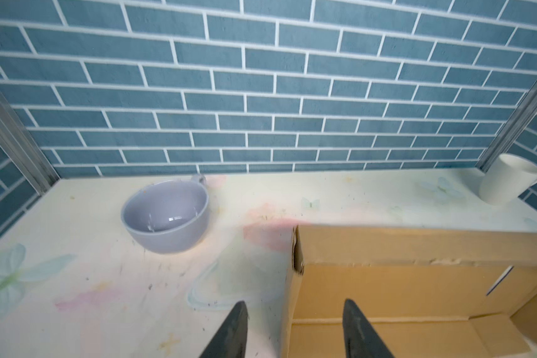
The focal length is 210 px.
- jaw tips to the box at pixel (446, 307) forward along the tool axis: 128 mm
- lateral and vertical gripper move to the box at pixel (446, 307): right: 215 mm; down: 192 mm
